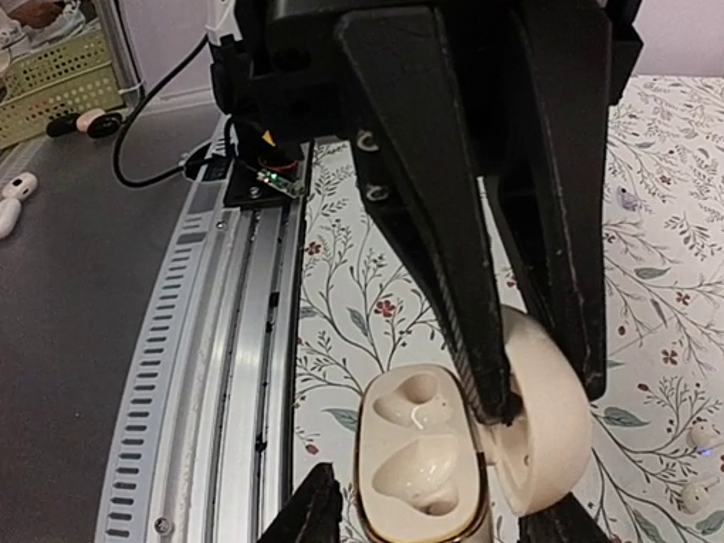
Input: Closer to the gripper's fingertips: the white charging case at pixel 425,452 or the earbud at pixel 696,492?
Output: The white charging case
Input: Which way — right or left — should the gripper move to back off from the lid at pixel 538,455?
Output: Left
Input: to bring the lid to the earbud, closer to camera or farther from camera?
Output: Farther
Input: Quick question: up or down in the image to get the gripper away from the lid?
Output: Down
